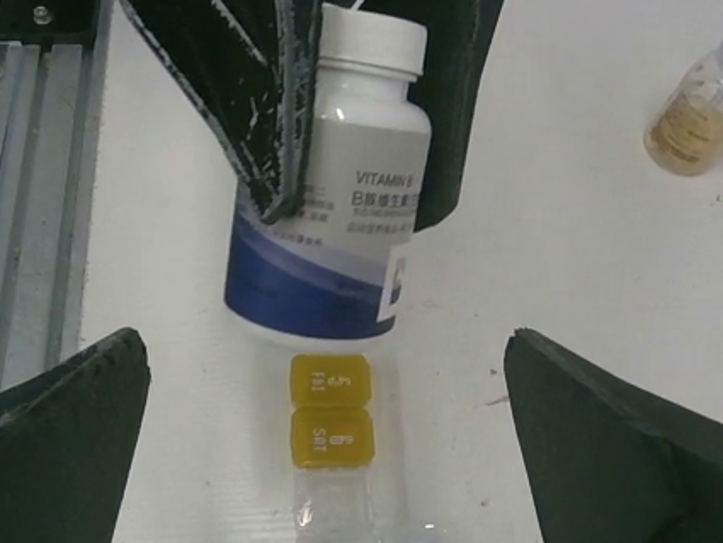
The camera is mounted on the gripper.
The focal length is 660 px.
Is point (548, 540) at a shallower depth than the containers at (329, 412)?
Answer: yep
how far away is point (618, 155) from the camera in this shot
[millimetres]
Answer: 459 mm
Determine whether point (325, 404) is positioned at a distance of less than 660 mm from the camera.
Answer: yep
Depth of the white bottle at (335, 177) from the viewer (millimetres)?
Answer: 160 mm
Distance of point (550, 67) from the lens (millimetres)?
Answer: 491 mm
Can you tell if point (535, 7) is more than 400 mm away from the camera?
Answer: yep
